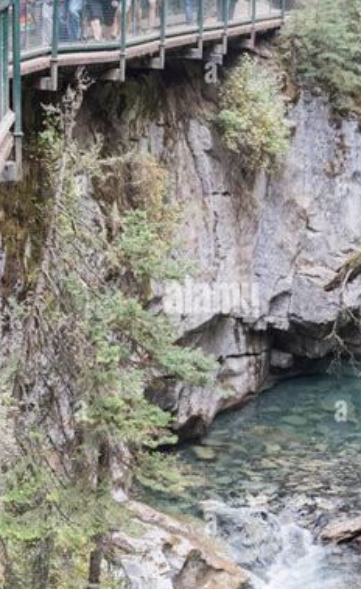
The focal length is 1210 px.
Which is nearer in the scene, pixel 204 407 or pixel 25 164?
pixel 25 164

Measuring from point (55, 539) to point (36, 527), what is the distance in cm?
93

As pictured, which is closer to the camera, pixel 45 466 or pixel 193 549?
pixel 45 466

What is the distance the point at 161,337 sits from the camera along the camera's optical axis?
1484cm

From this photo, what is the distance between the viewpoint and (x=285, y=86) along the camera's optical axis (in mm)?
28129

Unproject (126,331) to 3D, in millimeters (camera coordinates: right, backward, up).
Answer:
(-658, -14914, -450)

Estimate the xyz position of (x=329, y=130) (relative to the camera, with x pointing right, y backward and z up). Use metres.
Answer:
(3.53, -28.87, 3.89)

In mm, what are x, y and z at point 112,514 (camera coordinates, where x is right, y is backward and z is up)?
(-786, -14025, -2556)

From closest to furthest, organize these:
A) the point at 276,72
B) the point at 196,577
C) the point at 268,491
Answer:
the point at 196,577 → the point at 268,491 → the point at 276,72

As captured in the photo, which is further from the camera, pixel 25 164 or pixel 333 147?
pixel 333 147

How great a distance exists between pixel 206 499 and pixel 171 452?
2272 millimetres

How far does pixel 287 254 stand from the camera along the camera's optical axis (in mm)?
28421

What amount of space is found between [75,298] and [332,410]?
12.6m

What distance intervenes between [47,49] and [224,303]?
11.4 m

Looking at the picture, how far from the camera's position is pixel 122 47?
18.4 m

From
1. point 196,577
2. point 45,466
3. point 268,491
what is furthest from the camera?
point 268,491

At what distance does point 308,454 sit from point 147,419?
10.6m

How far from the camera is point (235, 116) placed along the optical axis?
84.9 feet

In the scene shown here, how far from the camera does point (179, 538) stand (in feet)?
63.2

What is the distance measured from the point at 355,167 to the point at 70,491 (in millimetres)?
16827

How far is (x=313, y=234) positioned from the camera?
95.0ft

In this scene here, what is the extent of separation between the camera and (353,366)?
29.0 metres

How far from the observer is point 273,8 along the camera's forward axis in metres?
27.9
